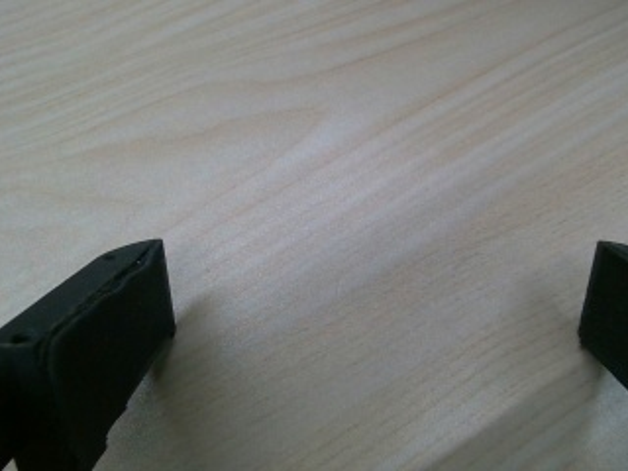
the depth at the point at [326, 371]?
Roughly 0.093m.

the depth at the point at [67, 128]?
Roughly 0.128m.

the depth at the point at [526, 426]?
Roughly 0.085m.

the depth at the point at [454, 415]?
Roughly 0.087m.

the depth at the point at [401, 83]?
Roughly 0.129m.

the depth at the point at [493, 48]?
Roughly 0.133m.

